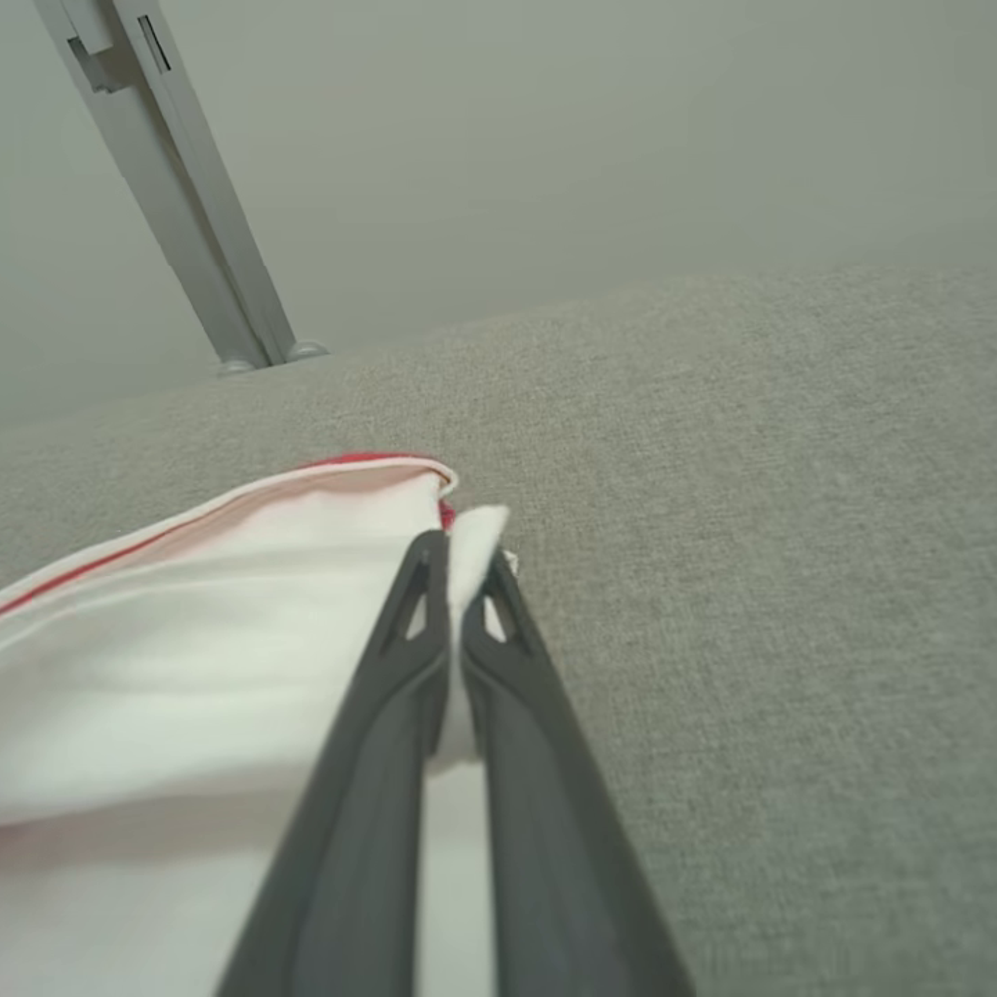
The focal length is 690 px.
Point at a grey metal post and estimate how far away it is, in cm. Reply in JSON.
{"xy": [168, 182], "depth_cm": 53.0}
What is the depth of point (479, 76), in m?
0.482
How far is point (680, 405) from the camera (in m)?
0.212
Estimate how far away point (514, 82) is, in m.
0.484
